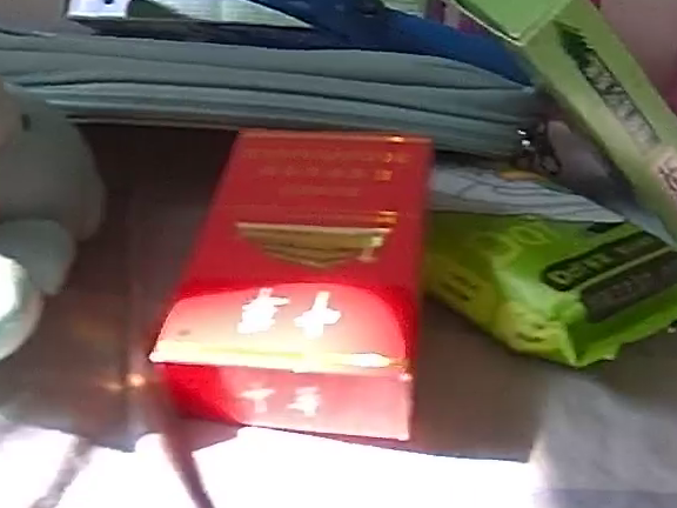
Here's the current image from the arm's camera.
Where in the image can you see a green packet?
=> 568,273
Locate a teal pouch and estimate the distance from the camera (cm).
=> 286,86, 27.8 cm
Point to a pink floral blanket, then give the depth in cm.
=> Not in frame
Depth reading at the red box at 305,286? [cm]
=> 19.3 cm
